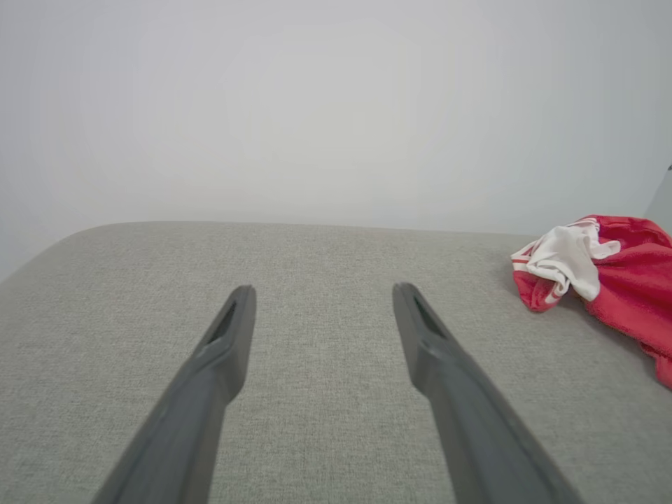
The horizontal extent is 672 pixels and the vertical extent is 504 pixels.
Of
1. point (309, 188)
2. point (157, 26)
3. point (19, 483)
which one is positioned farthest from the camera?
point (309, 188)

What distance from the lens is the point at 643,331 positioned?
0.942 ft

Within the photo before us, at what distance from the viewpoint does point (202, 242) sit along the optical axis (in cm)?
42.7

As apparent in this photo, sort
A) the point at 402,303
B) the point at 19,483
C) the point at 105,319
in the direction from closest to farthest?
the point at 402,303
the point at 19,483
the point at 105,319

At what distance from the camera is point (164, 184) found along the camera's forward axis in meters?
0.586

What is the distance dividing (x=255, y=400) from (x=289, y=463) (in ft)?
0.157

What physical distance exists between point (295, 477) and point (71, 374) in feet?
0.603

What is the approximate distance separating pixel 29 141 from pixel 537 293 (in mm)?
744

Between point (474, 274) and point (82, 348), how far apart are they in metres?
0.376

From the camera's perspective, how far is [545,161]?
630 mm

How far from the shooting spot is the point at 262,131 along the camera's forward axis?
558 millimetres

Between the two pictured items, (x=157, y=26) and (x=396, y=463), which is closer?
(x=396, y=463)

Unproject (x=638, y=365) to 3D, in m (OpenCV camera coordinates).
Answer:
(0.245, 0.092, 0.281)

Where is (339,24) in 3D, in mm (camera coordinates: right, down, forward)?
(5, -331, 491)

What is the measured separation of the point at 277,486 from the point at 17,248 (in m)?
0.712

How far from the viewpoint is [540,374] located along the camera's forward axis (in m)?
0.267

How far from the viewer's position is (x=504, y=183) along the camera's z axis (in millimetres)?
644

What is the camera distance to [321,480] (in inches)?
7.89

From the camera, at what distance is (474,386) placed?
0.226 feet

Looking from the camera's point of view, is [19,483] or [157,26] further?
[157,26]

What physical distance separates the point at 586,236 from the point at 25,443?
46.6cm

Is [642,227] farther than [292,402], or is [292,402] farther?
[642,227]

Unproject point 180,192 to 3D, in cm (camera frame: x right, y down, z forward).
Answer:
(-27.2, -10.5, 59.6)
